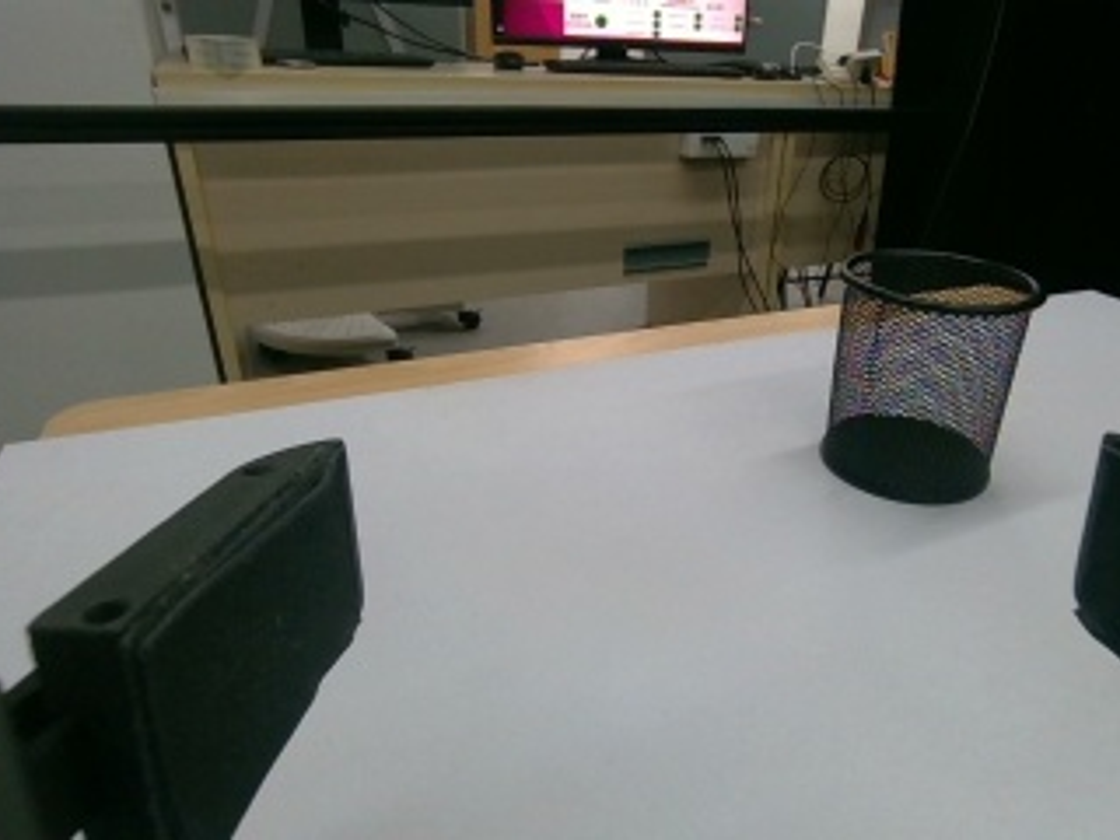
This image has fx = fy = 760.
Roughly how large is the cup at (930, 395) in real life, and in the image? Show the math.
Actual size: about 12.7 cm
Edges: (918, 503), (948, 253)
Size in the image = sqrt((948 - 918)^2 + (503 - 253)^2) = 252 px
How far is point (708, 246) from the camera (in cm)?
169.0
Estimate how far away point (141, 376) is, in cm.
126.3
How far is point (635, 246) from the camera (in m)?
1.617
